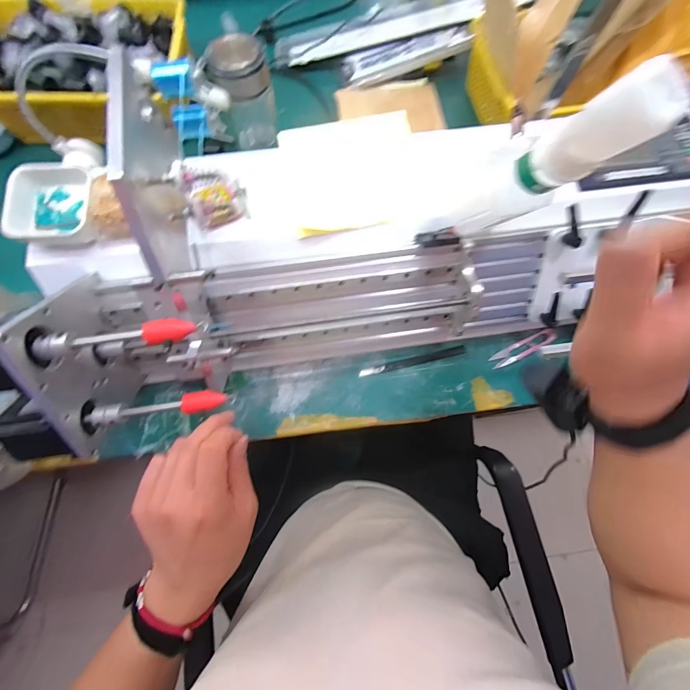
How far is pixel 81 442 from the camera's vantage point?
316mm

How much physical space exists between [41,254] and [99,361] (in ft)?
0.45

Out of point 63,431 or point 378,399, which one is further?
point 378,399

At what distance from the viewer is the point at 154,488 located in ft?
0.90

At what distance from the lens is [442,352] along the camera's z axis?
0.47 metres

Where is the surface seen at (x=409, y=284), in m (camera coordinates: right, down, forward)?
(0.074, -0.069, 0.376)

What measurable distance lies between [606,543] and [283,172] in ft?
1.66

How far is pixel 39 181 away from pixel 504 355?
59.7cm

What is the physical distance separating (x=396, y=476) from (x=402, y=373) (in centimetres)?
29.2

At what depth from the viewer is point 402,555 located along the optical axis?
0.34 meters

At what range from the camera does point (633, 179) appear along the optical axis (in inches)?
14.49

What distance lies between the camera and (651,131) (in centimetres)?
17.3

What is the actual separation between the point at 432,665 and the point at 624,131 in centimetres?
34.4

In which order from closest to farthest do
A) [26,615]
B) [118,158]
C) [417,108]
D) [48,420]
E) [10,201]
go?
1. [118,158]
2. [48,420]
3. [10,201]
4. [417,108]
5. [26,615]

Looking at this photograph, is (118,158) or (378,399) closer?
(118,158)

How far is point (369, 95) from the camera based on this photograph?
24.55 inches

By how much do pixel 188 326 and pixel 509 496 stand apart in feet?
1.76

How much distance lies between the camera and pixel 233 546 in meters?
0.28

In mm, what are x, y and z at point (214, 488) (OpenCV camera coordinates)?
(-102, 113, 257)

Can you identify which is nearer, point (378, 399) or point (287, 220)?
point (287, 220)

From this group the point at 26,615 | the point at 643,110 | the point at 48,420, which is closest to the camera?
the point at 643,110

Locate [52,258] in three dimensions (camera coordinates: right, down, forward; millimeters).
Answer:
(-332, -98, 371)

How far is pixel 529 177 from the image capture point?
0.25m
